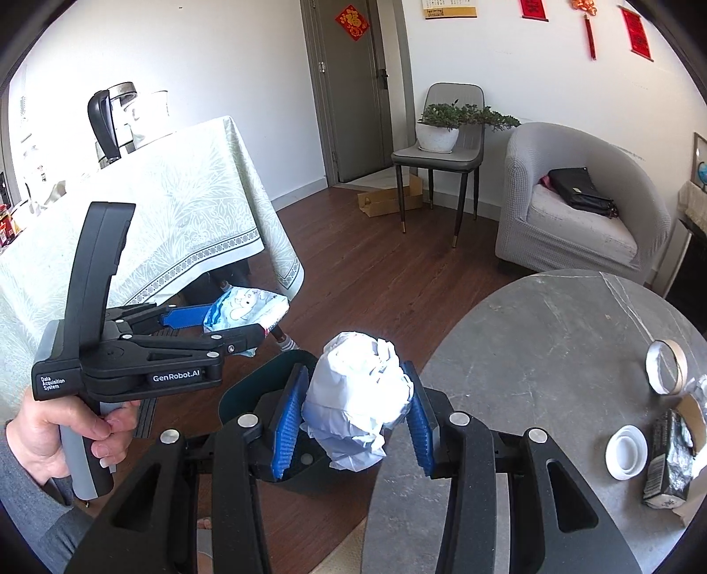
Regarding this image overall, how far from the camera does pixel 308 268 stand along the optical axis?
1263mm

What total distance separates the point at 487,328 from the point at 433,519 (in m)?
0.153

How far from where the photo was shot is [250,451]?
0.066 meters

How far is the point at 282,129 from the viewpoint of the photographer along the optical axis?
169.4 cm

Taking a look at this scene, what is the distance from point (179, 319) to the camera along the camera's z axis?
202 millimetres

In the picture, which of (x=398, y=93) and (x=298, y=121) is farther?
(x=398, y=93)

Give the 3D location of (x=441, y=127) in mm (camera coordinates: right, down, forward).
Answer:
(403, -773, 1008)

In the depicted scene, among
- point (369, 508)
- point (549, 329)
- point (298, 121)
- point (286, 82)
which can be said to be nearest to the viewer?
point (369, 508)

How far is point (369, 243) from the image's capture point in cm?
137.6

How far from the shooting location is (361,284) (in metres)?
1.122

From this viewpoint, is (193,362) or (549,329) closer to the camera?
(193,362)

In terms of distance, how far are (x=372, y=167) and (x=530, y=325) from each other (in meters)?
2.598

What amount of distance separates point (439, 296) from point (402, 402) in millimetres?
972

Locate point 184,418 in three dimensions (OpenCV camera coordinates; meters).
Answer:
(-0.545, 0.394, 0.694)

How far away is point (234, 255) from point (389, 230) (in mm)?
1099

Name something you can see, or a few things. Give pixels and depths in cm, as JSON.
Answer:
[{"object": "round table", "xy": [553, 353], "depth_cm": 17.2}]

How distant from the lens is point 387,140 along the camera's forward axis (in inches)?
95.13

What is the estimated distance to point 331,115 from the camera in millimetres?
1879
